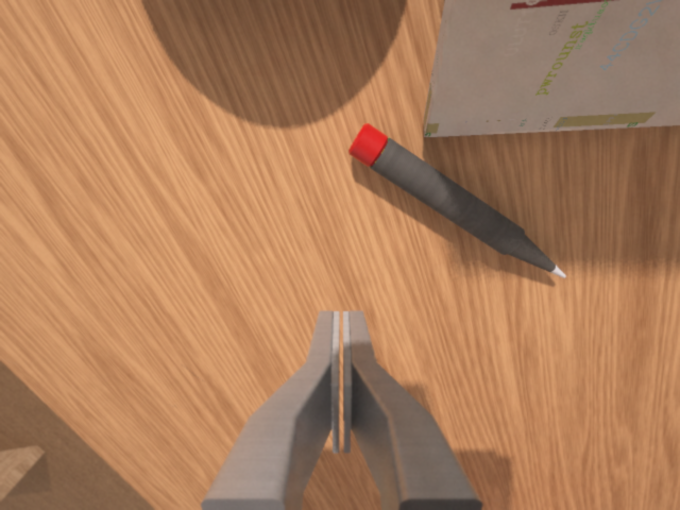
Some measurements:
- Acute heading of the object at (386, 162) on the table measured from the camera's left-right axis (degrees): 32
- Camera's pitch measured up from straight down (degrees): 28
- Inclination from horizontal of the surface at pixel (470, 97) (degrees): 44
